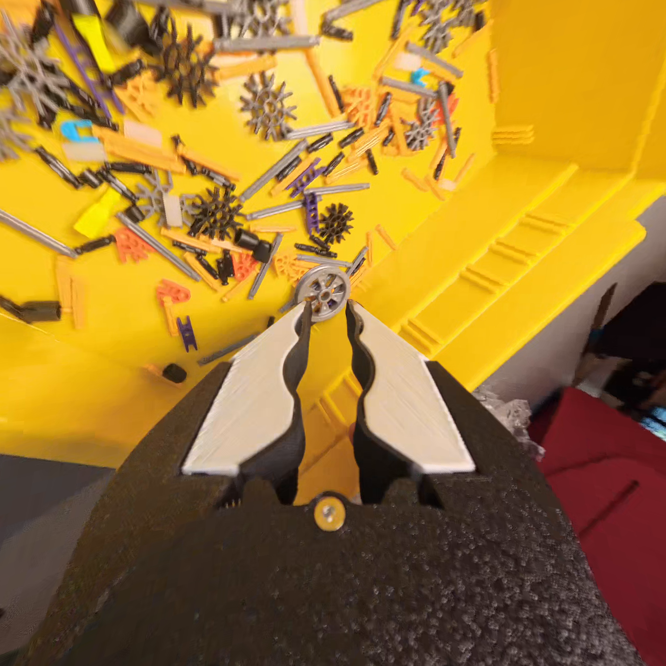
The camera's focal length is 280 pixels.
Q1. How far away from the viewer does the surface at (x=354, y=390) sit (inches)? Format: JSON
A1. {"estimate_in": 6.4}

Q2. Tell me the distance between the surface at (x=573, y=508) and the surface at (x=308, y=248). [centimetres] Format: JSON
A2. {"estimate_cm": 51.2}

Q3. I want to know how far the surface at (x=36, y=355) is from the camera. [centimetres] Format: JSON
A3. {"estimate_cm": 11.6}

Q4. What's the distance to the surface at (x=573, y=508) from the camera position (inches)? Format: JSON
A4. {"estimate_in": 15.4}

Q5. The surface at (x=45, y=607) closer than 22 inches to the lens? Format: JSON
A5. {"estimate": true}

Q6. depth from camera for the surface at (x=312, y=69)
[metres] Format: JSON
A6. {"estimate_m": 0.117}

